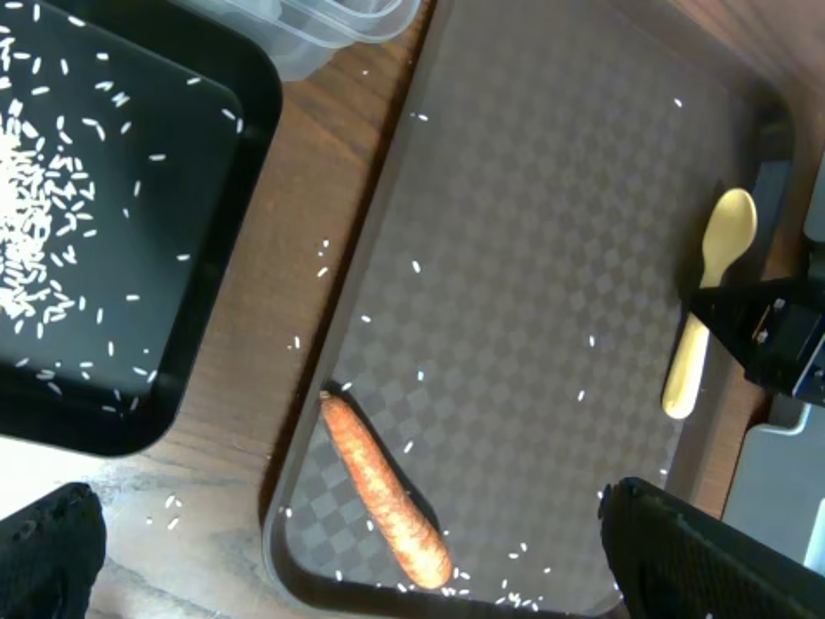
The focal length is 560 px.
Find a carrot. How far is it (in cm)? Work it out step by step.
Pixel: (419, 550)
Opposite edges: (326, 393), (440, 584)
Span in pixels = √((440 - 326)² + (584 - 393)²) = 222 px
Real span ≈ 12.6 cm
Distance from the camera = focal length · real span / span in pixels = 560 · 12.6 / 222 = 31.8 cm
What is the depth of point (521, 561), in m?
0.358
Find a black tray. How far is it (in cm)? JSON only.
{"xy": [588, 121], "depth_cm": 35.1}
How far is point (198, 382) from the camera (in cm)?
28.1
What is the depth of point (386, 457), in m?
0.318
